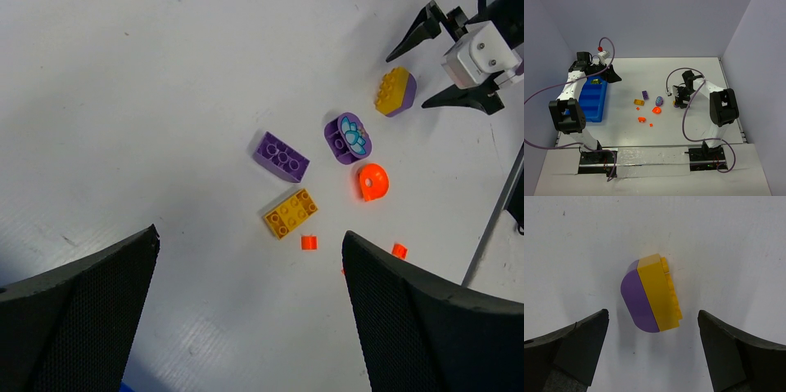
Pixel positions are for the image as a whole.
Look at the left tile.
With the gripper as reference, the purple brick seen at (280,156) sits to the right.
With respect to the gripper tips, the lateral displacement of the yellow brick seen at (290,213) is 4 cm right.
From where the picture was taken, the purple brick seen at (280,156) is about 38 cm away.
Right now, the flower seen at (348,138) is 29 cm from the gripper tips.
